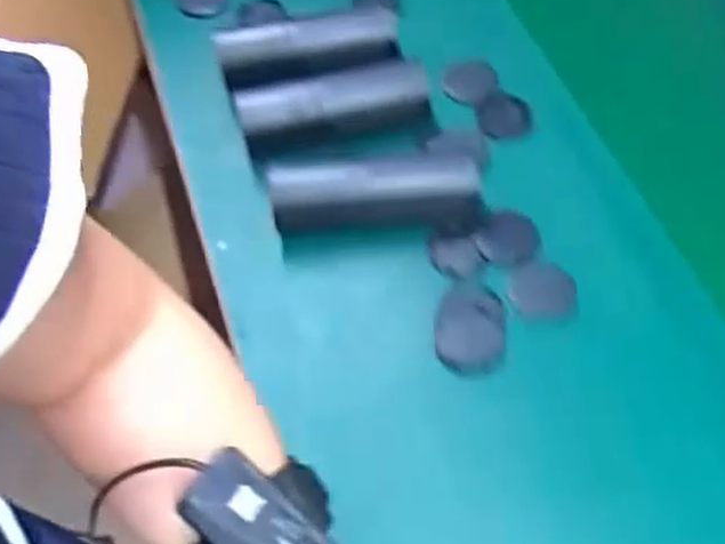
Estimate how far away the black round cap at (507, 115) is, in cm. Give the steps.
Endpoints: (476, 116), (532, 116)
Real size ~ 4.9 cm
Size in pixels = 532 - 476 = 56 px
Focal length ~ 880 px
Distance = focal length * real size / size in pixels = 880 * 4.9 / 56 = 77.0 cm
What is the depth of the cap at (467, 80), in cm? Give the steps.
Endpoints: (442, 83), (499, 83)
Real size ~ 5.2 cm
Size in pixels = 499 - 442 = 57 px
Distance = focal length * real size / size in pixels = 880 * 5.2 / 57 = 80.3 cm
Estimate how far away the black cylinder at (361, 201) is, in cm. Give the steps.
Endpoints: (267, 198), (482, 188)
Real size ~ 17.3 cm
Size in pixels = sqrt((482 - 267)**2 + (198 - 188)**2) = 215 px
Distance = focal length * real size / size in pixels = 880 * 17.3 / 215 = 70.8 cm
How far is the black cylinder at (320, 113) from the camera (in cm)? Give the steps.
Endpoints: (238, 125), (428, 88)
Real size ~ 16.7 cm
Size in pixels = sqrt((428 - 238)**2 + (125 - 88)**2) = 194 px
Distance = focal length * real size / size in pixels = 880 * 16.7 / 194 = 75.8 cm
